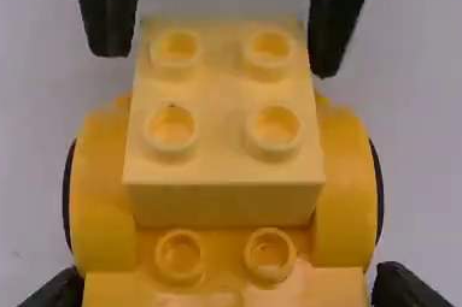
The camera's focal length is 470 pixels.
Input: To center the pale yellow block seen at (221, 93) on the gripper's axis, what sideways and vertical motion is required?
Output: 2 mm to the left, then 40 mm up
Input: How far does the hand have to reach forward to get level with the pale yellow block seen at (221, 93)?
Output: 8 mm
